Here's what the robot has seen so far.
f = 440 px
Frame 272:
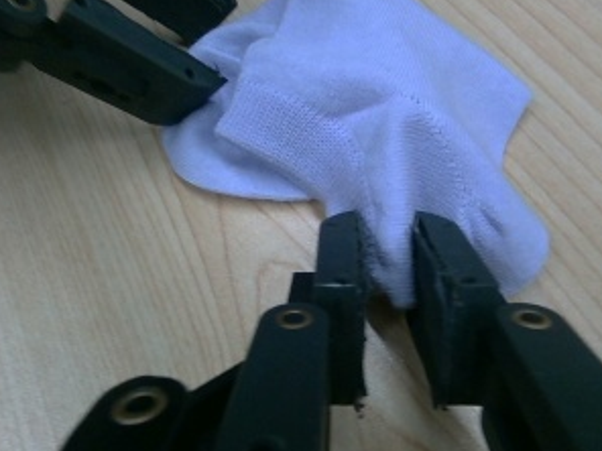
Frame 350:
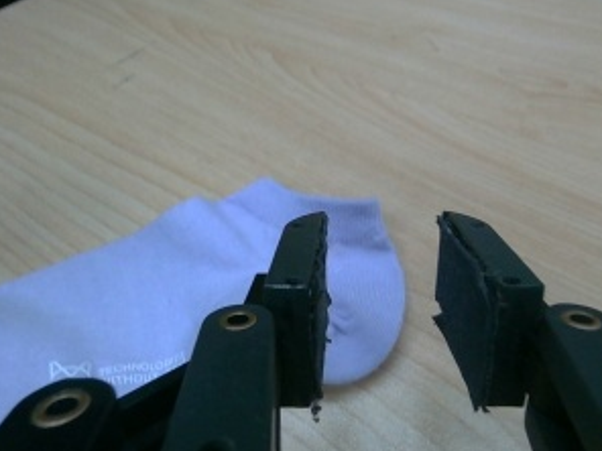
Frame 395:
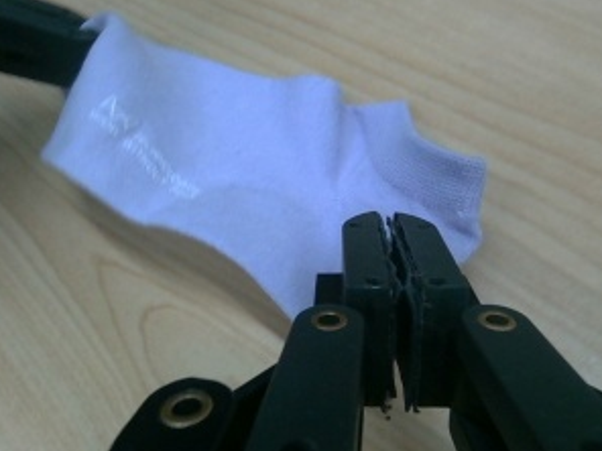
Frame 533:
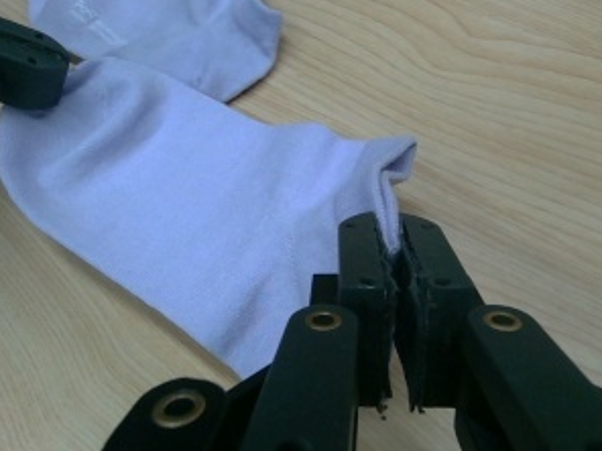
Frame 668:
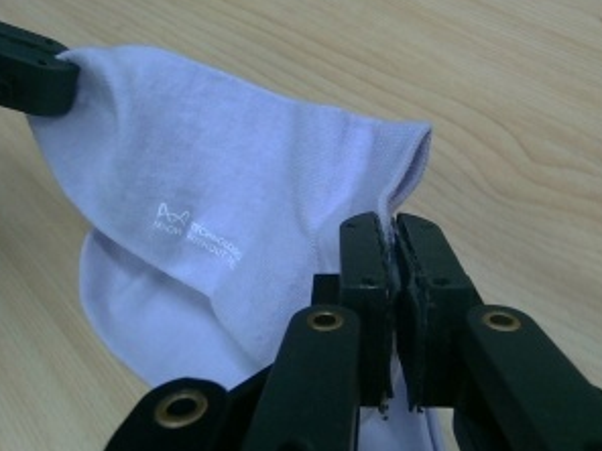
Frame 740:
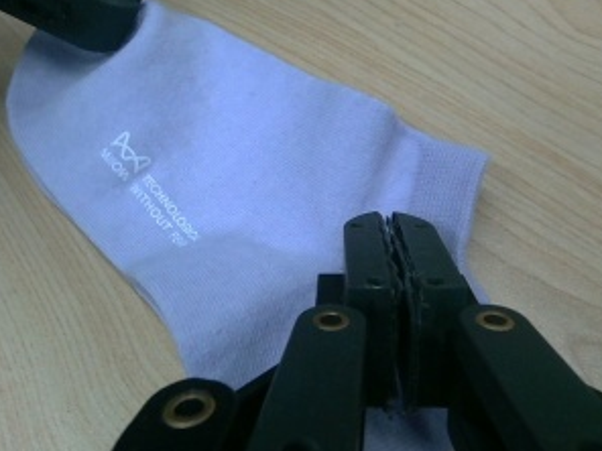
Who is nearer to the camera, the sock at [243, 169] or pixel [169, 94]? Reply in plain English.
The sock at [243, 169], it seems.
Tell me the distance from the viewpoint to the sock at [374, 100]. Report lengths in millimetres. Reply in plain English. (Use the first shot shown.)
Somewhere near 88 mm.
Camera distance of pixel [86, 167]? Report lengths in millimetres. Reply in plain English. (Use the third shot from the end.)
It's 177 mm away.
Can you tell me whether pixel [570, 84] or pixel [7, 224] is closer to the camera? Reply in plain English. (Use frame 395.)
Pixel [570, 84], by the look of it.
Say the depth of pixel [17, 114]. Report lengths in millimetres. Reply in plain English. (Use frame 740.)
It's roughly 166 mm from the lens.
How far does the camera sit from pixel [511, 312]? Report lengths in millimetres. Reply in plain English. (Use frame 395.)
It's roughly 70 mm from the lens.
